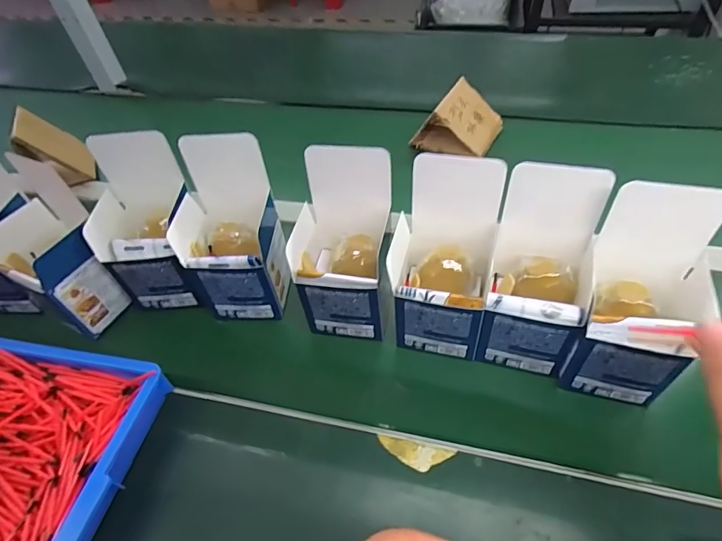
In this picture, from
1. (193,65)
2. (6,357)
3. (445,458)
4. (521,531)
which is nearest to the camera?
(521,531)

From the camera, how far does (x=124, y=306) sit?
20.70 inches

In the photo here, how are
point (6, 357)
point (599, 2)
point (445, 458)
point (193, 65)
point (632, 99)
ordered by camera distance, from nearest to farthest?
point (445, 458) → point (6, 357) → point (632, 99) → point (193, 65) → point (599, 2)

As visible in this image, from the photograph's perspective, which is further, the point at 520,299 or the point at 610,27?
the point at 610,27

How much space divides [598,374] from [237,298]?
362 millimetres

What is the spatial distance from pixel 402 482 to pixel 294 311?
0.732 feet

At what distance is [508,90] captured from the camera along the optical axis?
31.60 inches

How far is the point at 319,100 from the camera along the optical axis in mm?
788

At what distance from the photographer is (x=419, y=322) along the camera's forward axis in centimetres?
42.4

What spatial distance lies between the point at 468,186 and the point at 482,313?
0.376ft

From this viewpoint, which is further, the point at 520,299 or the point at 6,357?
the point at 6,357

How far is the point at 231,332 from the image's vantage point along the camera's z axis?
1.738ft

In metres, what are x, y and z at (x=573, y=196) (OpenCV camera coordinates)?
(0.183, -0.064, 0.374)

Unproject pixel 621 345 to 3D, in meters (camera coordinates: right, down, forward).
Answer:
(0.212, 0.061, 0.353)

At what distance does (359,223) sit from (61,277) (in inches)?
12.08

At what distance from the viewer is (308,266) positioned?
1.468 feet

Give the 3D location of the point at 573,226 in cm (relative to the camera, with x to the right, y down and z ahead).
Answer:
(19.1, -3.9, 39.1)

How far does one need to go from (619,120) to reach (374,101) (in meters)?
0.439

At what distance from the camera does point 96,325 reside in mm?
504

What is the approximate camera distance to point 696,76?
0.741 m

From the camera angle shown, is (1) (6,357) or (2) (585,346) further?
(1) (6,357)

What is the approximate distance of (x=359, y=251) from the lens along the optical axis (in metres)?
0.443

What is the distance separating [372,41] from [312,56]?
0.445ft
